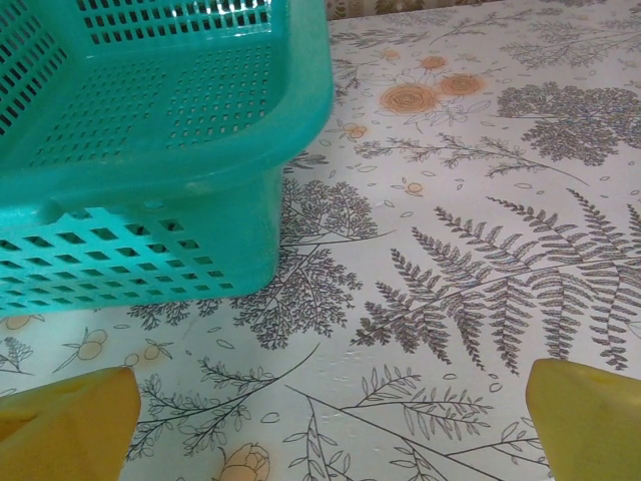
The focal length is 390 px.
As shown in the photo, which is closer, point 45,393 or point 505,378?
point 45,393

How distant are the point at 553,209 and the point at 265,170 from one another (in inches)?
6.66

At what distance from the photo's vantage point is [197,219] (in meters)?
0.122

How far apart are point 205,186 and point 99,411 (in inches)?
2.10

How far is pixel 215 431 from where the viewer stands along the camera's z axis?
0.149 m

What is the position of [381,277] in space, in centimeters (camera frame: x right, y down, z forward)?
(2.7, 1.7, 18.6)

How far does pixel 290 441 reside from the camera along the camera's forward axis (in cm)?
14.4

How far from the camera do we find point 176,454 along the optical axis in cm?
14.5

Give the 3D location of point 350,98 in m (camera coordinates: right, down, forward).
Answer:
(0.019, -0.105, 0.288)

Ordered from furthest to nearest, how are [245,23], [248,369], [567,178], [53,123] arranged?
[245,23] > [53,123] > [567,178] > [248,369]

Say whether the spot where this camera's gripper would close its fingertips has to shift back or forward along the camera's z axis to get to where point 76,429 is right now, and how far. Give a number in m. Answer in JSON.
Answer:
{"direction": "back", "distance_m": 0.020}

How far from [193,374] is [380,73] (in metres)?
0.256

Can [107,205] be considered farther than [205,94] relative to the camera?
No

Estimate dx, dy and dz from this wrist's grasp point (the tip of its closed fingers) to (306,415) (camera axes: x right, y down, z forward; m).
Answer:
(-0.008, 0.032, 0.055)

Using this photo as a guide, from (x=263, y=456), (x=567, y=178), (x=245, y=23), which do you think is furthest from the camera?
(x=245, y=23)

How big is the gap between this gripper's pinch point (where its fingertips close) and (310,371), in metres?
0.069

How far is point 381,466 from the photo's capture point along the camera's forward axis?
135 mm

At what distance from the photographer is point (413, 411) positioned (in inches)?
5.75

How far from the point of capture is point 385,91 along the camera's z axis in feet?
0.950

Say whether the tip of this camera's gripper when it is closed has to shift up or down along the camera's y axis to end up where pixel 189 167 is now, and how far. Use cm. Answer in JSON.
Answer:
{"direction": "up", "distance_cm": 5.2}

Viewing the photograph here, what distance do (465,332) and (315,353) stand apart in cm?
6.3

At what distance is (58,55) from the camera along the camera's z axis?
0.343m

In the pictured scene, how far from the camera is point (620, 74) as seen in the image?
27.2 centimetres

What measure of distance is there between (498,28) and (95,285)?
36.4 centimetres

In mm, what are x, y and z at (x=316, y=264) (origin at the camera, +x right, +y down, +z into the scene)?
(-3, 11, 194)

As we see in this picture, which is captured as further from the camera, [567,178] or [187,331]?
[567,178]

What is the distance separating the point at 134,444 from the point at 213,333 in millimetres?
51
